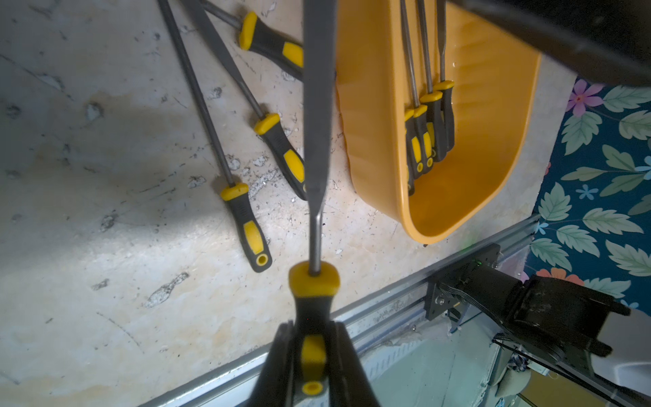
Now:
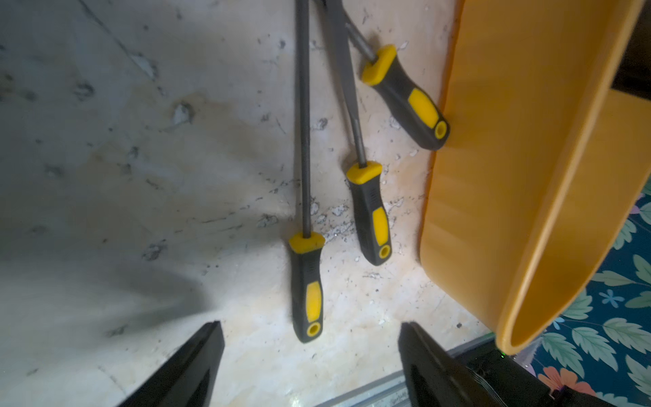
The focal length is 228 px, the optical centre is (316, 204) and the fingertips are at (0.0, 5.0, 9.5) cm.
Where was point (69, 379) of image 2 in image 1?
[78, 323]
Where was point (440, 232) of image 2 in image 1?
[357, 160]
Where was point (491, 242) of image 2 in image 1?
[381, 154]
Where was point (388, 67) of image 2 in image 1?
[253, 29]
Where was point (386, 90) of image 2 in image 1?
[259, 49]
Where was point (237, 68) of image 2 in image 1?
[125, 65]
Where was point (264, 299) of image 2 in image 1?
[217, 245]
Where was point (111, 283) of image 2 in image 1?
[84, 249]
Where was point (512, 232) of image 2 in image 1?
[387, 140]
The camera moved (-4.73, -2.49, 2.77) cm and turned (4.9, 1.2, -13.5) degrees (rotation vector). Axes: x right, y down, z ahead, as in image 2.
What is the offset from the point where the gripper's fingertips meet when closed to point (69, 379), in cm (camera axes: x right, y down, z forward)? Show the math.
Same point in image 1: (78, 323)
Lens distortion: small
With the camera's turn undone = (78, 323) rotated by (-4.9, -1.2, 13.5) degrees = (33, 287)
Disparity in y = 287 - 379 = -92 px
Pixels from centre = 287 - 204 = 83 px
Depth = (focal length × move down - pixels from centre × move ahead) / disparity = (228 × (-2.49) - 83 × 2.77) / (-92) = (-567.72 - 229.91) / (-92) = -797.63 / (-92) = 8.7 cm
Right of the camera ≈ -9.5 cm
Down from the camera ≈ 6.3 cm
From the fingertips = (right, down, depth) - fingertips = (-9.5, 6.3, 8.7) - (0.0, 5.0, 9.5) = (-9.5, 1.3, -0.8) cm
Between the fingers? no
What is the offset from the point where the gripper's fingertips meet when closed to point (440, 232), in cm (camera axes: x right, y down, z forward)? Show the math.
Same point in image 1: (357, 160)
Lens distortion: small
With the camera's turn undone = (357, 160) rotated by (-4.9, -1.2, 13.5) degrees = (358, 190)
Disparity in x = 358 - 440 = -82 px
Pixels from centre = 358 - 316 = 42 px
Depth = (focal length × move right - pixels from centre × move ahead) / disparity = (228 × (-4.73) - 42 × 2.77) / (-82) = (-1078.44 - 116.34) / (-82) = -1194.78 / (-82) = 14.6 cm
Right of the camera = (x - centre x) × depth / focal length = (440 - 316) × 14.6 / 228 = 7.9 cm
Down from the camera = (y - centre y) × depth / focal length = (232 - 204) × 14.6 / 228 = 1.8 cm
From the fingertips = (right, down, depth) - fingertips = (7.9, 1.8, 14.6) - (0.0, 5.0, 9.5) = (7.9, -3.2, 5.1) cm
Between the fingers? no
